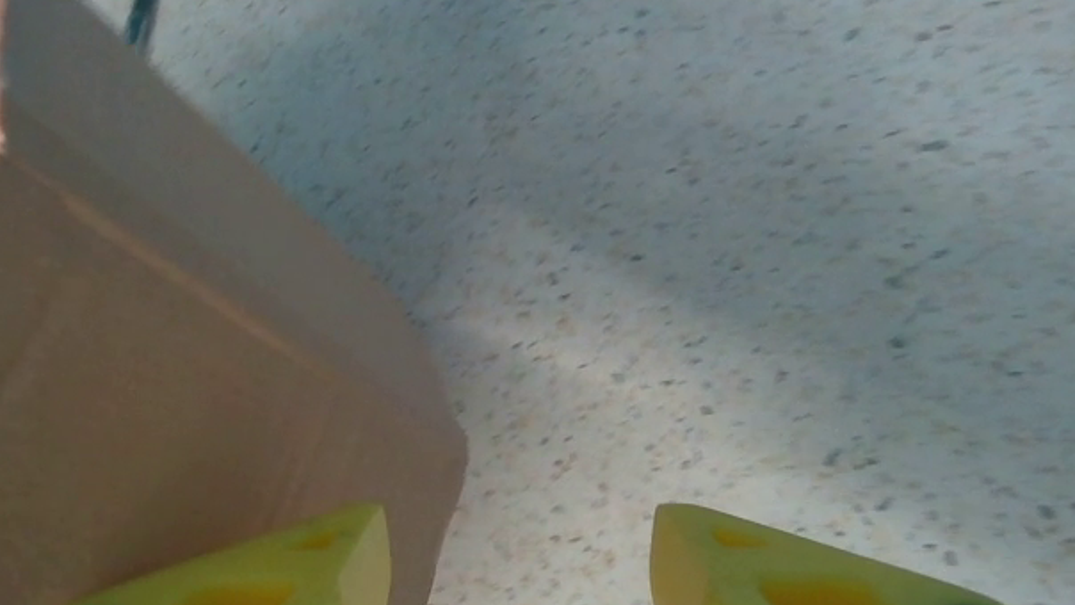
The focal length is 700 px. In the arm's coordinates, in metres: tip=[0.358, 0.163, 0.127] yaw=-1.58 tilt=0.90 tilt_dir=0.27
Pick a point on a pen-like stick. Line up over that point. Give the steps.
Pen-like stick: pixel (143, 13)
Going straight down, the gripper lands at: (652, 552)
Offset right in the picture ≈ -0.238 m
Offset up in the picture ≈ 0.262 m
Picture right, in the arm's axes = (cos(yaw), sin(yaw)) = (cos(-1.58), sin(-1.58)) = (-0.009, -1.000)
Picture up, in the arm's axes = (-sin(yaw), cos(yaw)) = (1.000, -0.009)
Move = offset right × picture right + offset up × picture up = -0.238 × (-0.009, -1.000) + 0.262 × (1.000, -0.009) = (0.264, 0.236) m
Goal = tip + move = (0.358, 0.163) + (0.264, 0.236) = (0.622, 0.399) m
Distance to move = √(0.264² + 0.236²) = 0.354 m
Lined up before moving (within 0.02 m)? 0.354 ≥ 0.02, so no
